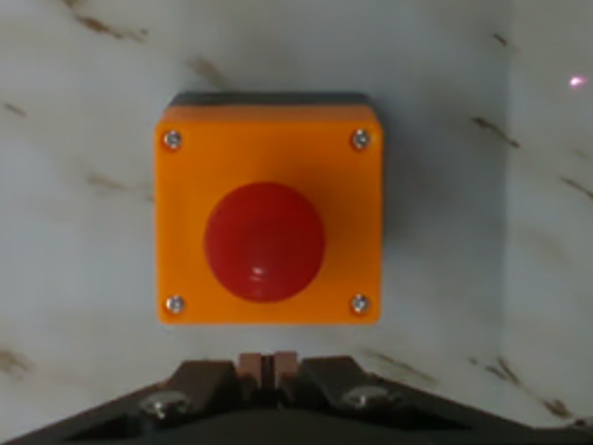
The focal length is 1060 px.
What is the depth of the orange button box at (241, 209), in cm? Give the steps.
Real span ≈ 7.7 cm
Endpoints: (156, 209), (382, 209)
Apparent span = 382 - 156 = 226 px
Depth = focal length · real span / apparent span = 1060 · 7.7 / 226 = 36.1 cm
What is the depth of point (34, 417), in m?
0.442
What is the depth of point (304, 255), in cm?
34.0
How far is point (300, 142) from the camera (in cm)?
35.9
